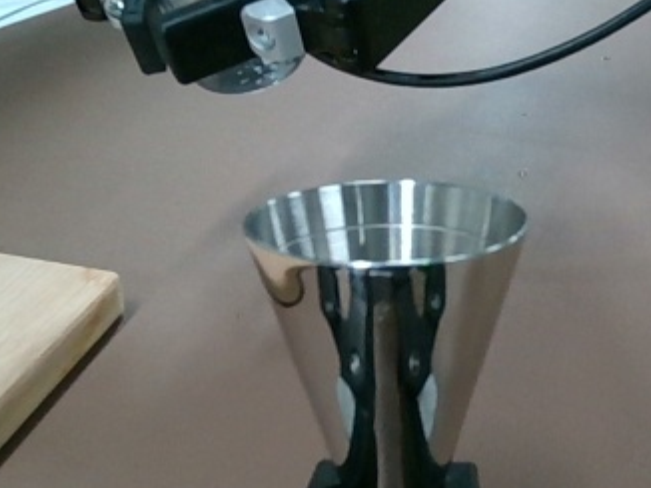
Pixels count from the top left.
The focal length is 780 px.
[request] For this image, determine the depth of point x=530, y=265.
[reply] In camera coordinates, point x=530, y=265 has a depth of 36.4 cm.
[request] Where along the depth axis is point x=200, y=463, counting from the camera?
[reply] The camera sees point x=200, y=463 at a depth of 26.2 cm.
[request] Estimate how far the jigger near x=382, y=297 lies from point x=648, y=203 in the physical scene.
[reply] The direct distance between point x=648, y=203 and the jigger near x=382, y=297 works out to 35.0 cm.
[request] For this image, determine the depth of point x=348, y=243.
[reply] Judging by eye, point x=348, y=243 is 15.4 cm from the camera.
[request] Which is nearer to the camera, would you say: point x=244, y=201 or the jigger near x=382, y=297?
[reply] Between point x=244, y=201 and the jigger near x=382, y=297, the lens is nearest to the jigger near x=382, y=297.
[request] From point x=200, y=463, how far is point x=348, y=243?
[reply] Point x=200, y=463 and point x=348, y=243 are 13.7 cm apart.
